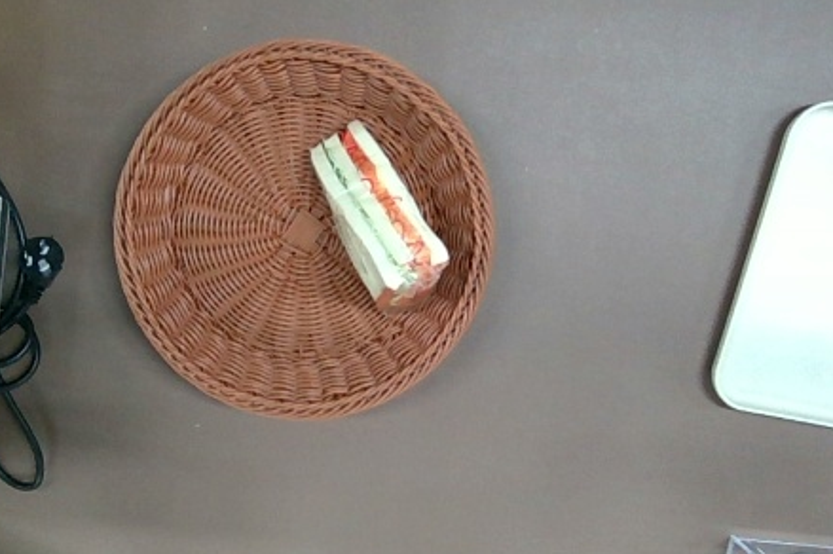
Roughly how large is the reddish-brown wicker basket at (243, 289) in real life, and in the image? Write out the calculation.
True span ~ 28.9 cm
Opposite edges: (303, 40), (303, 418)
Apparent span = 418 - 40 = 378 px
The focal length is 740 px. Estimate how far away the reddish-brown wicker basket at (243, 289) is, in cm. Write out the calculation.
Depth = focal length * true span / apparent span = 740 * 28.9 / 378 = 56.6 cm
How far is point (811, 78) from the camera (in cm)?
59.1
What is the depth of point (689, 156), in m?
0.603
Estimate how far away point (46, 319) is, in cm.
63.3
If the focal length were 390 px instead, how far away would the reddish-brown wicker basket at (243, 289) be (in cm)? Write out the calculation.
Depth = focal length * true span / apparent span = 390 * 28.9 / 378 = 29.8 cm
